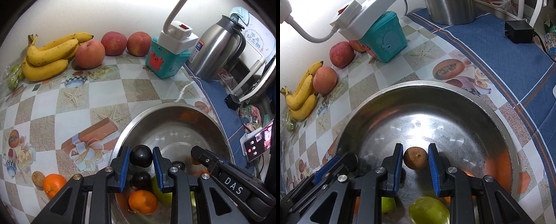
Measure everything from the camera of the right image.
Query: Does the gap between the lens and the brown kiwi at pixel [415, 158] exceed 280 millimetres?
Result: No.
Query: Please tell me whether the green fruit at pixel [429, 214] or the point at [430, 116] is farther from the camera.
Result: The point at [430, 116].
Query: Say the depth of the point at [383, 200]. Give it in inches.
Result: 4.1 inches.
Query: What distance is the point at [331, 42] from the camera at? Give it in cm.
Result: 26.5 centimetres.
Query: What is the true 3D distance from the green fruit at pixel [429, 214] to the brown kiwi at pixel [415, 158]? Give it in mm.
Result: 61 millimetres.
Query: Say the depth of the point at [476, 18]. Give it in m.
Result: 0.222 metres.
